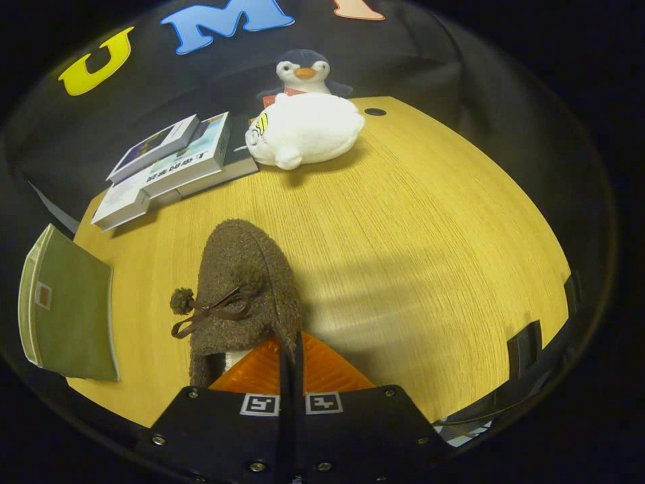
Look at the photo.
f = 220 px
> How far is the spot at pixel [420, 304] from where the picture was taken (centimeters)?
22 cm
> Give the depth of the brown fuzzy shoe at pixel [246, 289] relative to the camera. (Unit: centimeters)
14 cm
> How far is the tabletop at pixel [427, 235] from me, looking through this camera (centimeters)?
26 cm
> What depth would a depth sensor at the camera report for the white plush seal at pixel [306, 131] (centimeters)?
28 cm
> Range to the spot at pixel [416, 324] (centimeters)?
20 cm
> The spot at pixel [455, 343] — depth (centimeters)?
18 cm
